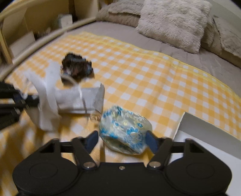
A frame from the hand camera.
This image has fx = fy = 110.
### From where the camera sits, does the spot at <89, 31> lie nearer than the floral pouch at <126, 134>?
no

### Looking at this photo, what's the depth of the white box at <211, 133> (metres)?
0.151 m

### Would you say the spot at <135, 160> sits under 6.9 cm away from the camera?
no

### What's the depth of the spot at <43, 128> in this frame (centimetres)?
16.2 cm

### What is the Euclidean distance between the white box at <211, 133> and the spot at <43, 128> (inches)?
11.9 in

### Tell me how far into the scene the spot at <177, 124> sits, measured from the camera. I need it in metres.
0.203 m

